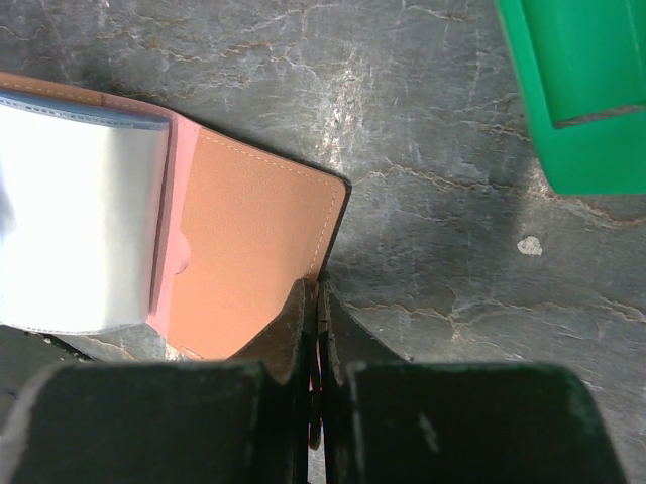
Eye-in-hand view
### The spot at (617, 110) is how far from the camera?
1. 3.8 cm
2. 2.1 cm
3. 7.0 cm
3

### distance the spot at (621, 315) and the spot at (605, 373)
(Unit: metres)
0.022 m

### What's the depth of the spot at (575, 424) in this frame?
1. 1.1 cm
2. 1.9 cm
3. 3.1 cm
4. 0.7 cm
3

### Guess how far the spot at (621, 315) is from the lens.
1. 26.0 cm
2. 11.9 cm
2

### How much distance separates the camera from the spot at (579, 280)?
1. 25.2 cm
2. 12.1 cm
2

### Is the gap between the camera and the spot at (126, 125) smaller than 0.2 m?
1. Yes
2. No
1

